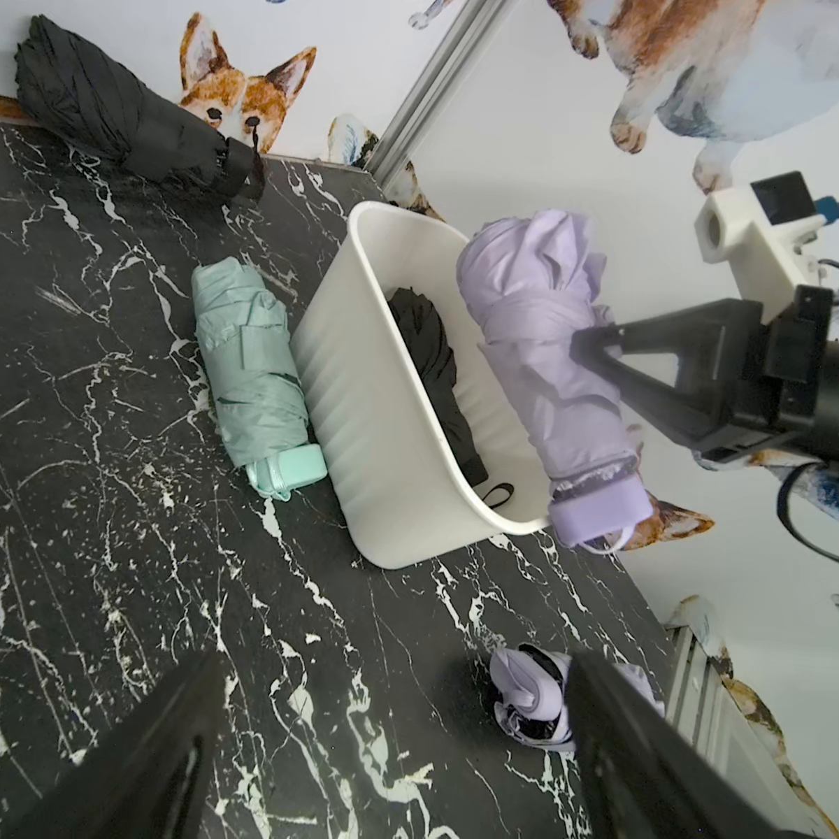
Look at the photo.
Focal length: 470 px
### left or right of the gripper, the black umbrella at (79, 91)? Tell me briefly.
Hmm, left.

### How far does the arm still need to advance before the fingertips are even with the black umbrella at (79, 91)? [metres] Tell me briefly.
0.319 m forward.

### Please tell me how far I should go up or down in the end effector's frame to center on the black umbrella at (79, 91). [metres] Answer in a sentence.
Move 0.125 m up.

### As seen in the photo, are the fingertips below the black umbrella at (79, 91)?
Yes.

